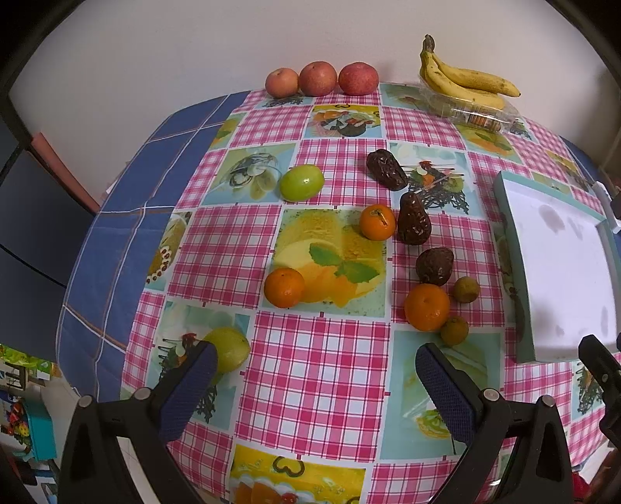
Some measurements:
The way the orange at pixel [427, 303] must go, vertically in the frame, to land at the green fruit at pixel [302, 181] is up.
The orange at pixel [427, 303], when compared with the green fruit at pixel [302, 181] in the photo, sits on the right.
